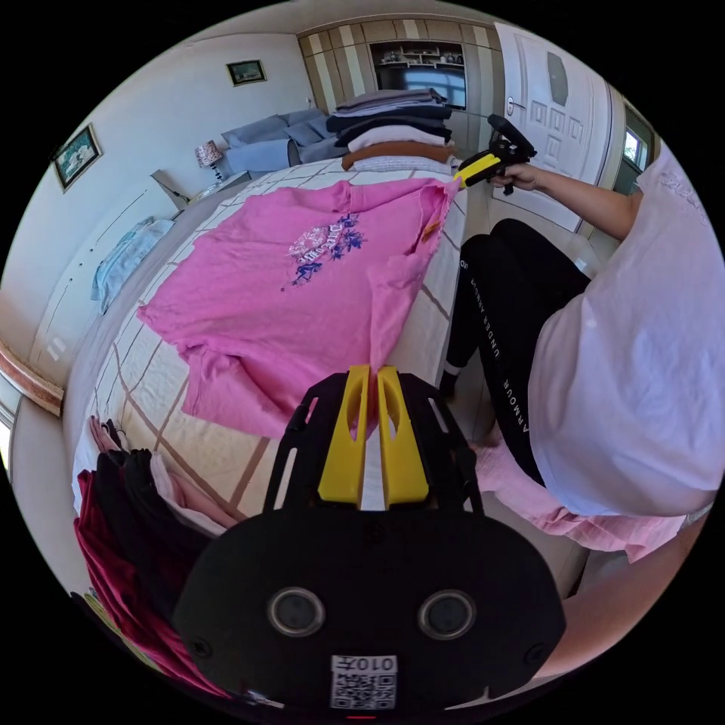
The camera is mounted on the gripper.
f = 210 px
Going by depth from the camera, is the point at (297, 264) the nearer one relative to the point at (307, 197)? (yes/no)
Yes

How far does the camera sit from the point at (408, 363)? Give it in millimeters. Just the number.
271

Which is the closer of the two, the point at (496, 450) or the point at (368, 298)?
point at (368, 298)

Find the distance between the point at (440, 309) and the point at (271, 424). Give it in millimeters. Just the number.
301

Distance from the point at (297, 264) to the point at (408, 363)? Give it in millimeters. Just the number.
264

From this vantage point, how far off is the point at (440, 309)? Give it in millimeters. Just the number.
325

i need the depth for the point at (271, 424)
Give it in millimeters. Just the number.
231

